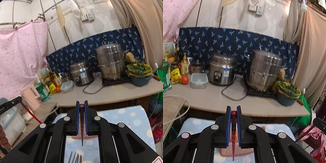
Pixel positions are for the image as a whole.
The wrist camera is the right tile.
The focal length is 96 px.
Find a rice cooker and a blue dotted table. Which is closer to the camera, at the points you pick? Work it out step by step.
Rice cooker: pixel (221, 72), depth: about 77.9 cm
Blue dotted table: pixel (196, 125), depth: about 47.1 cm
Comparison: 47.1 < 77.9
Closer to the camera: blue dotted table
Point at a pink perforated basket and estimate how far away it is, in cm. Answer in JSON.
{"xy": [227, 153], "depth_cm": 32.4}
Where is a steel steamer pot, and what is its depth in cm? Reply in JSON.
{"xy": [264, 69], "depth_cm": 69.5}
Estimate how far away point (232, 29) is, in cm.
88.2
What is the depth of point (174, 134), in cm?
53.0
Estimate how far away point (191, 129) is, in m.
0.44
